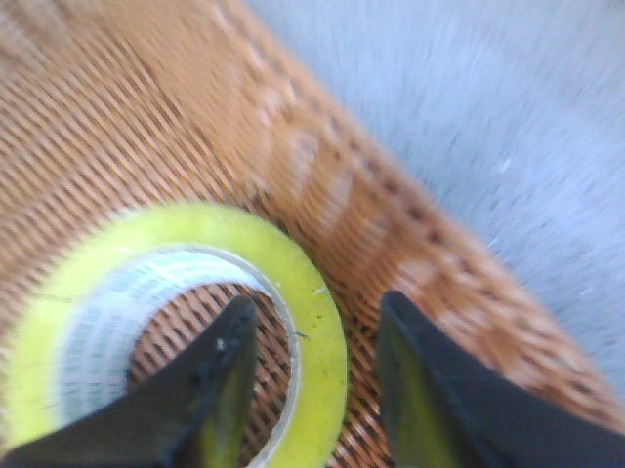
As far as I can tell, pixel x=413, y=220 is 0.153 meters from the camera.
Pixel x=511, y=255 lies at roughly 0.213 meters from the camera.
The distance between the lens and pixel x=456, y=258 is 0.149 meters.
From where the picture was taken, pixel x=167, y=198 is about 0.221 meters away.
The depth of pixel x=94, y=421 is 0.061 meters.
